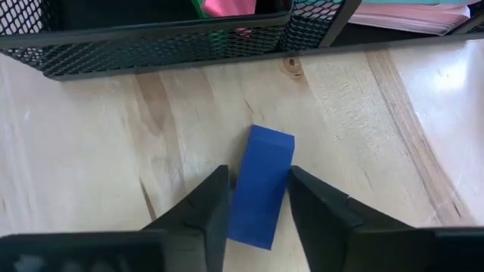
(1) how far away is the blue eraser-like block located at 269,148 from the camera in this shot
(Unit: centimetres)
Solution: approx. 10 cm
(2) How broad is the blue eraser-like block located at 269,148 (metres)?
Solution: approx. 0.02 m
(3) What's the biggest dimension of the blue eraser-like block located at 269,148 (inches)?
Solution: approx. 2 in
